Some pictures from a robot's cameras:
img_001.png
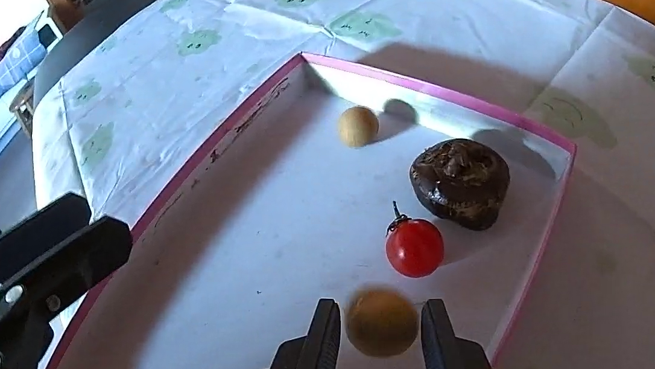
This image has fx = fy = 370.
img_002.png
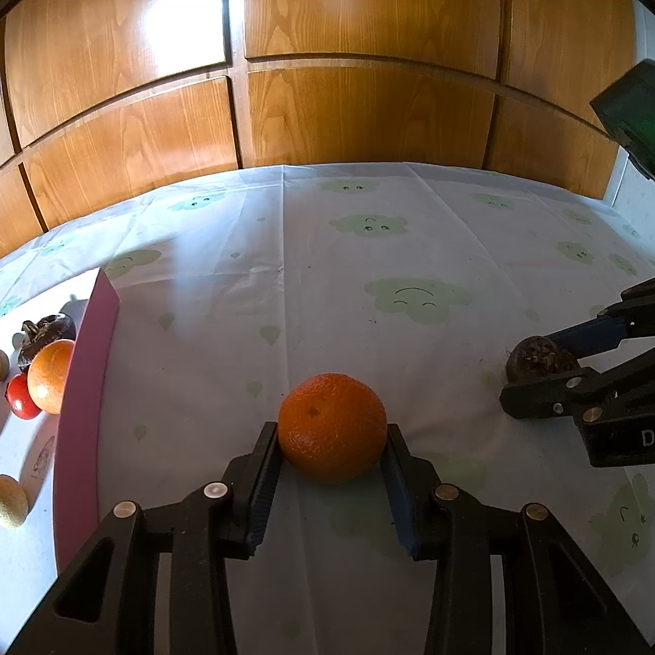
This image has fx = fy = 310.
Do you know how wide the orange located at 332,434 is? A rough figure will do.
0.04 m
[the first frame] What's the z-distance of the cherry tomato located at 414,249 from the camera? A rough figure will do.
0.16 m
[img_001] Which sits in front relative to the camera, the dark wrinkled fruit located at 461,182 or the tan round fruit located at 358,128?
The dark wrinkled fruit
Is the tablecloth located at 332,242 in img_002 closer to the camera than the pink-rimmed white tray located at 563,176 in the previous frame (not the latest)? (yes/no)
No
